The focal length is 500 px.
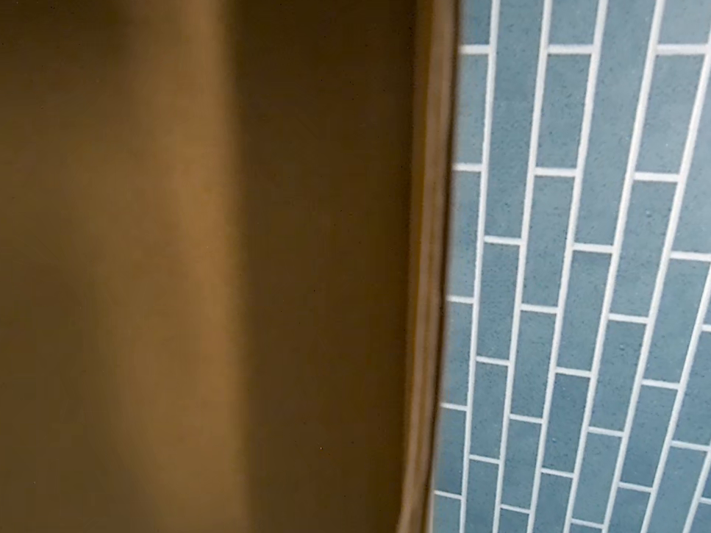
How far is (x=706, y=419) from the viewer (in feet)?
1.501

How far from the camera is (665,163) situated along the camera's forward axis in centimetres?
40.0

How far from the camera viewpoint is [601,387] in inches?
19.05

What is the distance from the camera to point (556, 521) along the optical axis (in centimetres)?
55.9

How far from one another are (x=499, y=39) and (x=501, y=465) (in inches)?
16.67

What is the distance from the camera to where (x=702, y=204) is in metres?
0.399

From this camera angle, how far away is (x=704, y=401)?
45.2cm

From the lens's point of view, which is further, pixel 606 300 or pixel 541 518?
pixel 541 518

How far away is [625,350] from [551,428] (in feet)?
0.387

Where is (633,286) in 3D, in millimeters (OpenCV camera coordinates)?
(261, 18, 441)

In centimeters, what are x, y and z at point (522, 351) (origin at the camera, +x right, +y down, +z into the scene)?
(17.6, 8.4, 50.0)

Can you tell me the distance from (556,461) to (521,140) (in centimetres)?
33.3

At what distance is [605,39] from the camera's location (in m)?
0.390

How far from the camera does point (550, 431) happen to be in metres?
0.520

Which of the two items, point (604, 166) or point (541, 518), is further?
point (541, 518)

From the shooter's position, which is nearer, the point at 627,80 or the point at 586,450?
the point at 627,80

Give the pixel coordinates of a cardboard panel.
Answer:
(417, 293)

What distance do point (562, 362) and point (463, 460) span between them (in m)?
0.173
